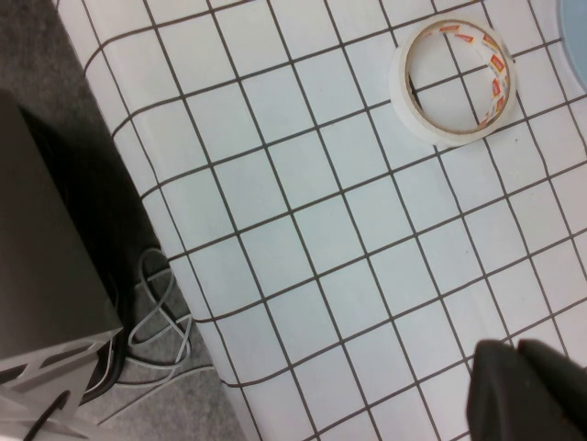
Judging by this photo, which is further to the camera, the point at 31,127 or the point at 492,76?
the point at 31,127

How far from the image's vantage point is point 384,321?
1.313 ft

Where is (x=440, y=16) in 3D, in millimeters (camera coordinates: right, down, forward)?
(112, -154, 408)

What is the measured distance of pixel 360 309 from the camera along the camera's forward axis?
0.396 meters

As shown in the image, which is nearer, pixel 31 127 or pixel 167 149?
pixel 167 149

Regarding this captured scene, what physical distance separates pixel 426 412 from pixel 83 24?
36.0 cm

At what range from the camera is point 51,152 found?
3.555 ft

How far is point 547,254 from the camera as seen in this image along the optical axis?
1.418 feet

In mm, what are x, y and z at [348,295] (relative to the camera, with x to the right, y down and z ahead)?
(44, 49, 395)

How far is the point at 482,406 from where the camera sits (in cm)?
10.5

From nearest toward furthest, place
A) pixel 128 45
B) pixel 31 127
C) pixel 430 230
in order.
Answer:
pixel 128 45 → pixel 430 230 → pixel 31 127

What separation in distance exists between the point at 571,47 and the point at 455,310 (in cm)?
23.1

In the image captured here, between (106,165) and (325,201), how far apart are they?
808 mm

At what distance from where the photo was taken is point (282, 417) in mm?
381

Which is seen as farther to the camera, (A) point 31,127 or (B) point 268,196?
(A) point 31,127

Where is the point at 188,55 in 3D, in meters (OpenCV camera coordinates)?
(-0.067, -0.117, 0.379)

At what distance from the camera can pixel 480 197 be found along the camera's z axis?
422 millimetres

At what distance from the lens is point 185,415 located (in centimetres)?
112.9

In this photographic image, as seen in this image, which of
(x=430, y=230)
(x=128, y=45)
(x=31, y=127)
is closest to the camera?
(x=128, y=45)

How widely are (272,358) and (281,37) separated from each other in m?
0.225

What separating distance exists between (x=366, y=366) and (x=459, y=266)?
0.335 ft

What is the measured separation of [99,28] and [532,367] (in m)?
0.355

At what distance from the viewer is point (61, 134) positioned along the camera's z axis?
1.088m
